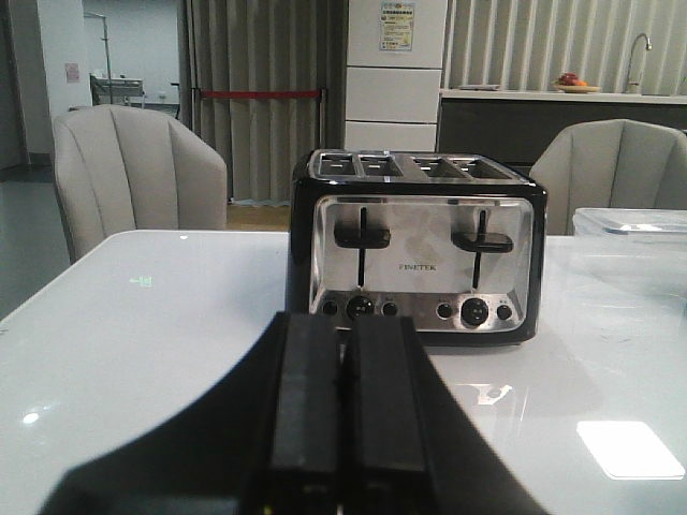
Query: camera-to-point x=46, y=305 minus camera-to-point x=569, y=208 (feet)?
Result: about -3.8 ft
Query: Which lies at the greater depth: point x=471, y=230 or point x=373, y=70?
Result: point x=373, y=70
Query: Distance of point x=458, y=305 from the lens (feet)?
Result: about 1.7 ft
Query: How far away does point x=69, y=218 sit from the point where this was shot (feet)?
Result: about 4.6 ft
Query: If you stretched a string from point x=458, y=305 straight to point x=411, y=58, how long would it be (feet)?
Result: about 10.8 ft
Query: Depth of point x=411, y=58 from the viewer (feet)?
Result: about 11.6 ft
